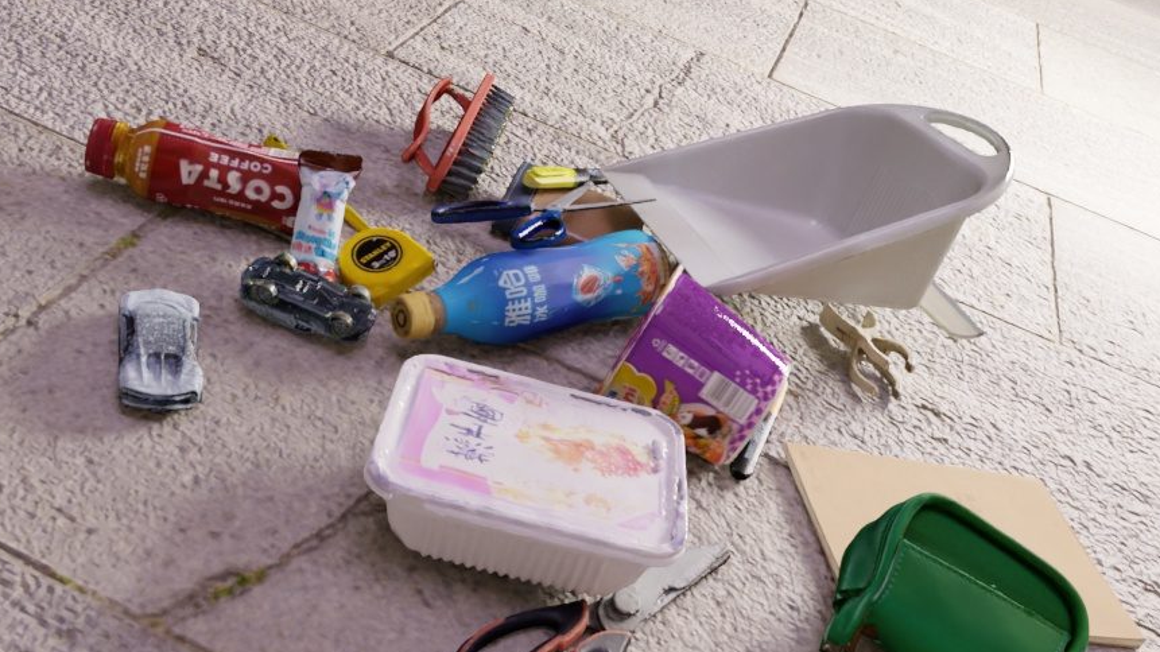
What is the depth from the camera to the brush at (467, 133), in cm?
101.5
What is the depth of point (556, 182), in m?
0.976
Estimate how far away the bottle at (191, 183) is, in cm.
87.3
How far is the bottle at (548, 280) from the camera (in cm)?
86.2
